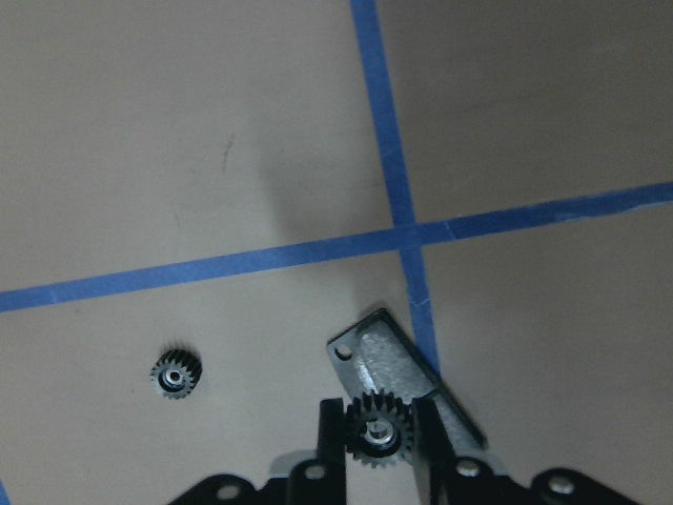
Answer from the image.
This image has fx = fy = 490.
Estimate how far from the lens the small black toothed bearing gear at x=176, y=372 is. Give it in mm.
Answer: about 226 mm
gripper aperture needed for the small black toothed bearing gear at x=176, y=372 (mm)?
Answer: about 20 mm
